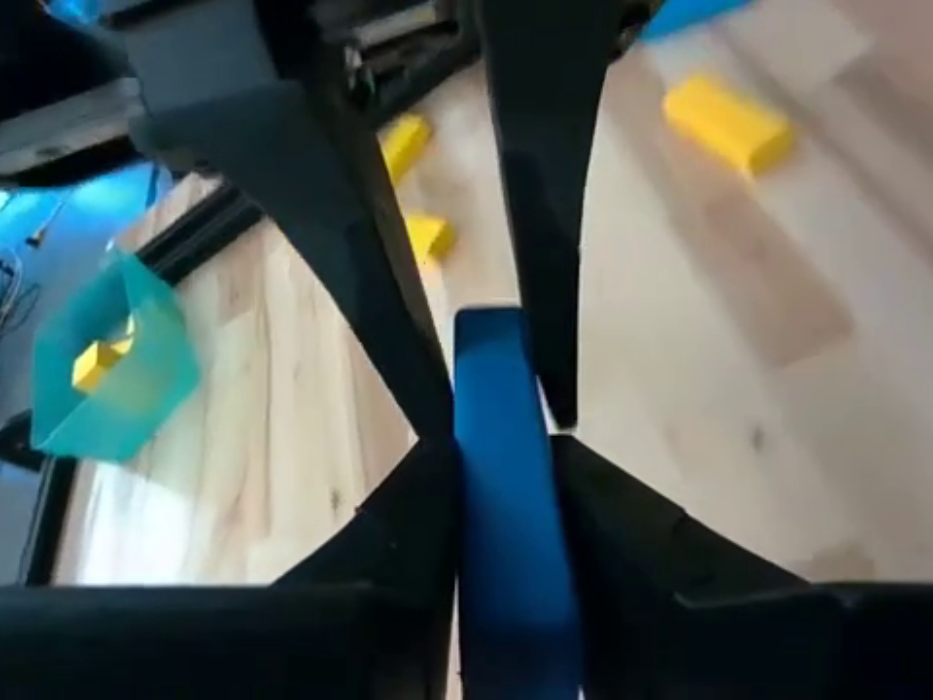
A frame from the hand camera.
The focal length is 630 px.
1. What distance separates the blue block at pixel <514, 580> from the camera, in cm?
Roughly 7.5 centimetres from the viewpoint.
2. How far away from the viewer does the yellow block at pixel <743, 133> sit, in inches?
Approximately 12.4 inches.
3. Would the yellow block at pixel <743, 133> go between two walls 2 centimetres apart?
Nope.
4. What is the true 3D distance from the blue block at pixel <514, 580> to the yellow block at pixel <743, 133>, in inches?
Straight line: 12.3 inches.
